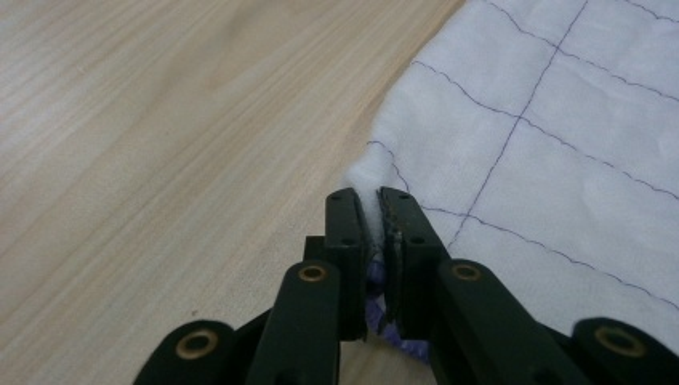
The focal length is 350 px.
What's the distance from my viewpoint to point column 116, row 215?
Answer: 12.0 cm
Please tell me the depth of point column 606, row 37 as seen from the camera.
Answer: 15.9 cm
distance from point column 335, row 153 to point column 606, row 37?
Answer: 14.0 cm
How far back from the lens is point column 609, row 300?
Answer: 9.5 cm
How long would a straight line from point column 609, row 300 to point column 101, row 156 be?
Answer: 17.3 cm
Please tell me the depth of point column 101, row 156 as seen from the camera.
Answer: 13.0 cm
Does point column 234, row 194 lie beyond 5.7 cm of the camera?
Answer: yes
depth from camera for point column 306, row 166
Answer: 12.9 cm
